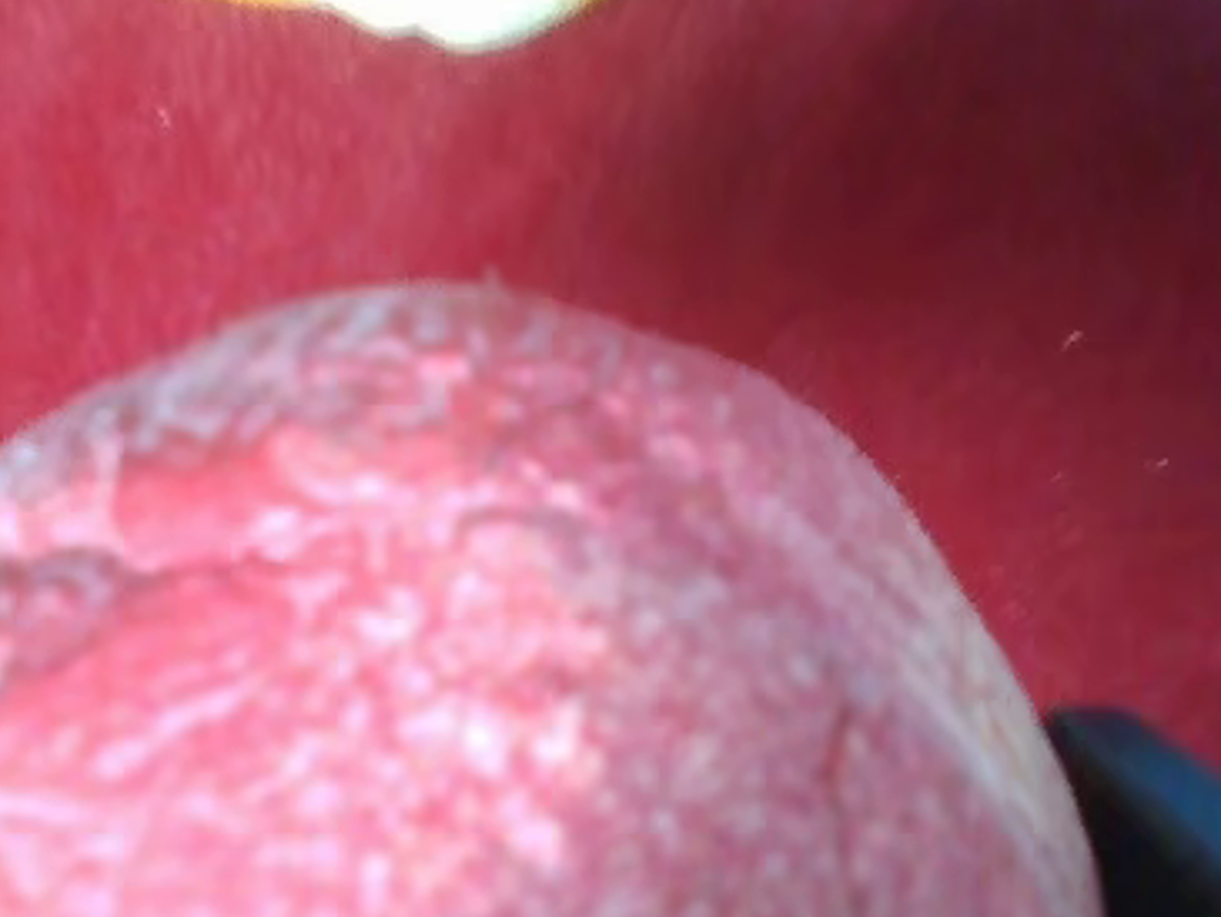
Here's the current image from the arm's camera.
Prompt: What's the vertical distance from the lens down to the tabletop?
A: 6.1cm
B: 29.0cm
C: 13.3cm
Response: B

